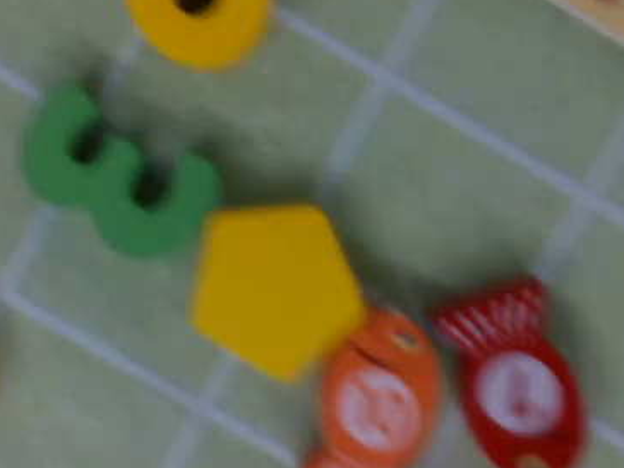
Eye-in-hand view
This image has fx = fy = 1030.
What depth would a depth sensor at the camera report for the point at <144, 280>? Roughly 218 mm
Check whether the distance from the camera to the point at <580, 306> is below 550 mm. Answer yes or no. Yes
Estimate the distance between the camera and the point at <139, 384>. Roughly 220 mm
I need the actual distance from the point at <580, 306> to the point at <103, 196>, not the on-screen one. Roughly 104 mm
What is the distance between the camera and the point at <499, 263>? Roughly 225 mm
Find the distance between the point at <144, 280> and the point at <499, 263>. Roughly 76 mm
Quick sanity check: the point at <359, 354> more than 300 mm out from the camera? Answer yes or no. No
